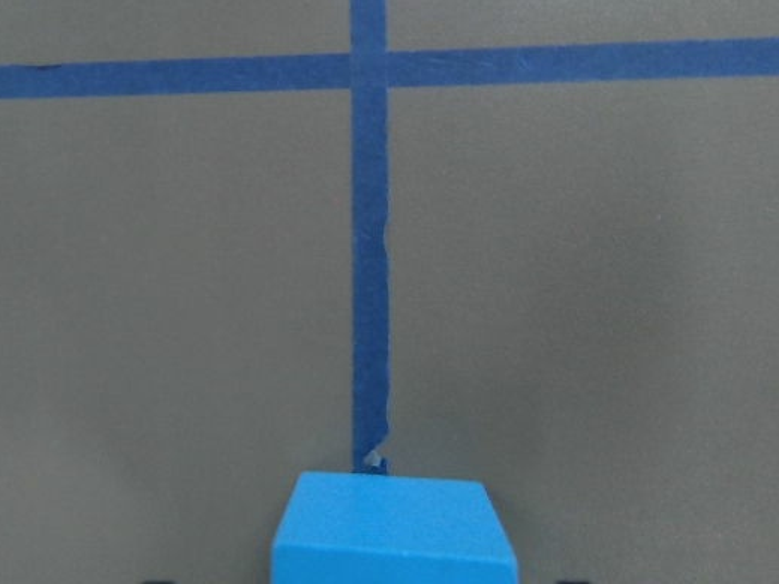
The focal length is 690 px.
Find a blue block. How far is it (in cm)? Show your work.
Location: (352, 527)
Endpoints: (279, 528), (501, 528)
Apparent size = 501 - 279 = 222 px
Physical size ≈ 4.7 cm
Depth = focal length × physical size / apparent size = 690 × 4.7 / 222 = 14.6 cm
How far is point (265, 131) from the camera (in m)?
0.194
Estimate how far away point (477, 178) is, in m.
0.187
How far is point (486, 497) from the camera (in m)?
0.167
